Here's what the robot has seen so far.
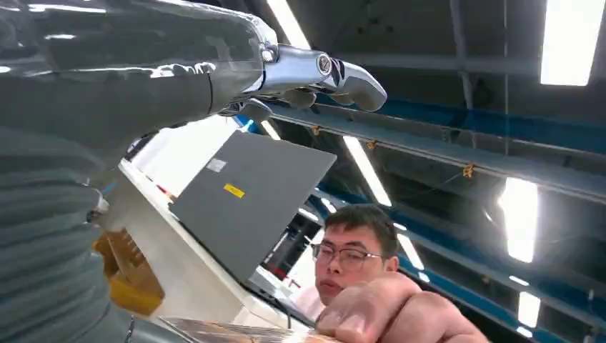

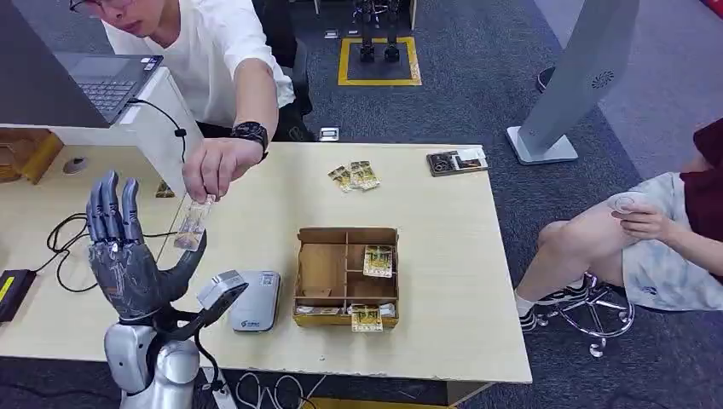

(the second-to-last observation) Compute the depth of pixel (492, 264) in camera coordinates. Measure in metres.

Around 3.5 m.

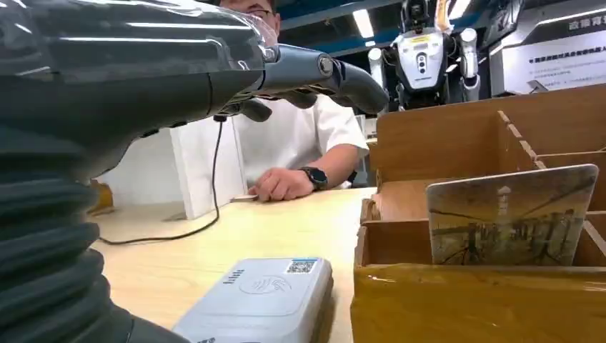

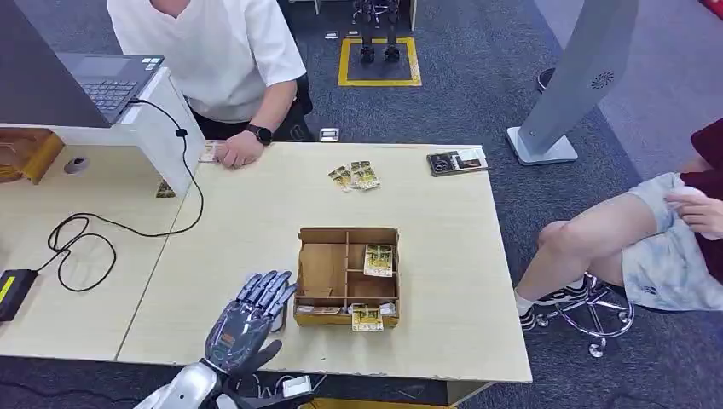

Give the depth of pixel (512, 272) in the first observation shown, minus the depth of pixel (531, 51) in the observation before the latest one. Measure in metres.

-2.3 m.

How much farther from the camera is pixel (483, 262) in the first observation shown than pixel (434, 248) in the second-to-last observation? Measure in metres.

3.4 m.

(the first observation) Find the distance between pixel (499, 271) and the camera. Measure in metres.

Around 3.4 m.

